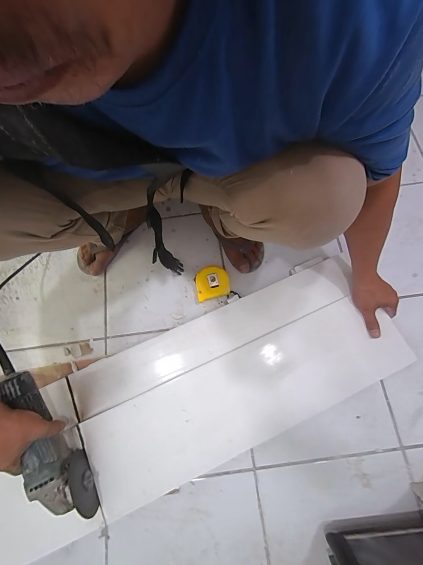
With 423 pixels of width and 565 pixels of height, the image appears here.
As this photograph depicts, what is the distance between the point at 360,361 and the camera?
0.536 m

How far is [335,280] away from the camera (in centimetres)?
59.1

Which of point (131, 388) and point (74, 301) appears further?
point (74, 301)

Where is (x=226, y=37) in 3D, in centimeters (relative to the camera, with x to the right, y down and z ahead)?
(1.0, -15.9, 16.7)

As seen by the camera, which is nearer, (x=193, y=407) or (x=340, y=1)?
(x=340, y=1)

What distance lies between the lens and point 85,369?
0.539 metres

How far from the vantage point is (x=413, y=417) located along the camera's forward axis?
1.683 ft

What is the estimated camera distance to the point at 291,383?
0.538m

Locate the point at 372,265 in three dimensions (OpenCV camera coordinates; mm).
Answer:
(311, -33, 497)

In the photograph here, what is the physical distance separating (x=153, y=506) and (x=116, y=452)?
0.136 metres

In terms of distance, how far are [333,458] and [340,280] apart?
36.6 centimetres

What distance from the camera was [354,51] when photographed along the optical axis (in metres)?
0.168

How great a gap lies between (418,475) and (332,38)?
0.689 metres

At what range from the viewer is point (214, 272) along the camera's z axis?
58.8 cm

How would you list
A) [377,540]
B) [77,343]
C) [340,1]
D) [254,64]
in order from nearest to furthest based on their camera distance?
[340,1], [254,64], [377,540], [77,343]

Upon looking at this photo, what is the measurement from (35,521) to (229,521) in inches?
13.77

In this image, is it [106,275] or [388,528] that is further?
[106,275]

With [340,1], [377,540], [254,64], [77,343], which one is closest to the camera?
[340,1]

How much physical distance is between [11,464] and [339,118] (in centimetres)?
61.5

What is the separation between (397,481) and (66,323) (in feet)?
2.491

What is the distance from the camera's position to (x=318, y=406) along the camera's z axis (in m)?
0.531

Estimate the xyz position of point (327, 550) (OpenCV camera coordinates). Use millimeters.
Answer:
(206, 477, 458)

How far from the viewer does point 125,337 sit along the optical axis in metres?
0.595
